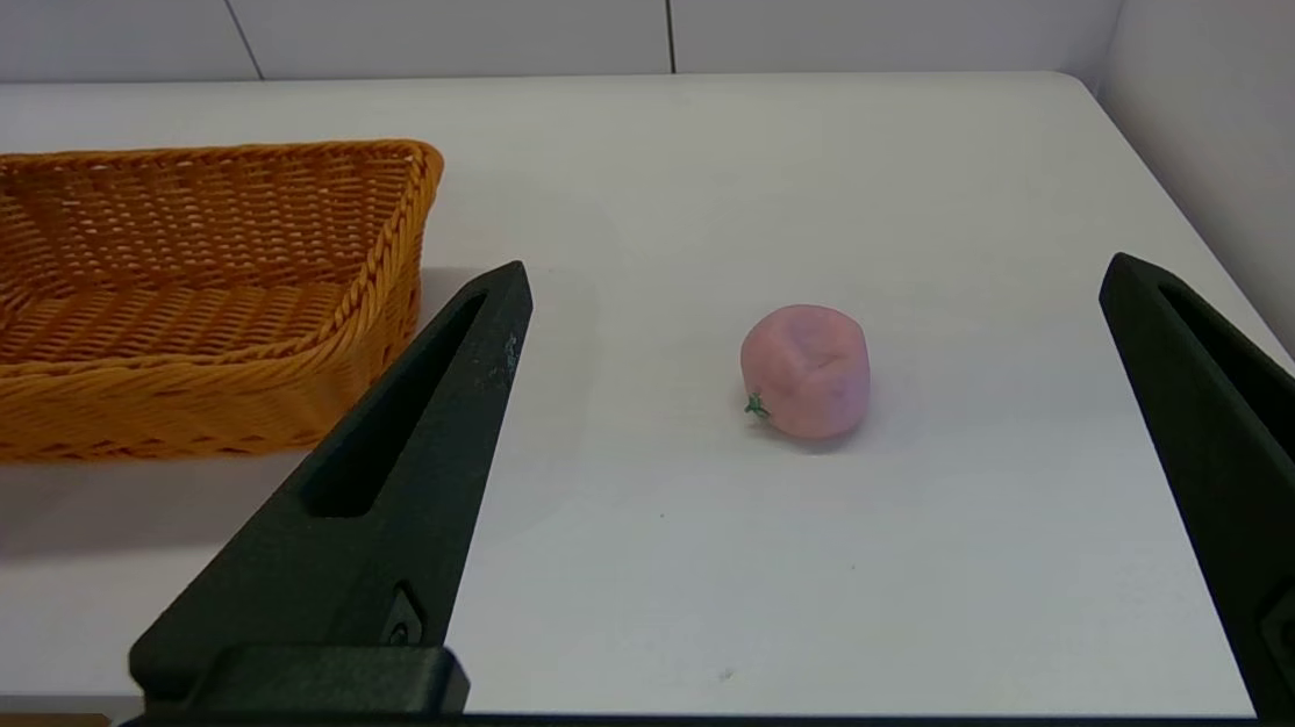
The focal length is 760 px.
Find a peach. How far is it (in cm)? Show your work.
Pixel: (803, 353)
Edge pixels: (805, 306), (805, 438)
Apparent size = 438 − 306 = 132 px
Actual size ≈ 6.8 cm
Depth = focal length × actual size / apparent size = 760 × 6.8 / 132 = 39.2 cm
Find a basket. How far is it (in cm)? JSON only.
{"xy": [209, 266], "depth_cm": 49.8}
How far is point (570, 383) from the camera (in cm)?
43.0
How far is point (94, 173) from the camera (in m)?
0.462
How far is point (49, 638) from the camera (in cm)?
32.3
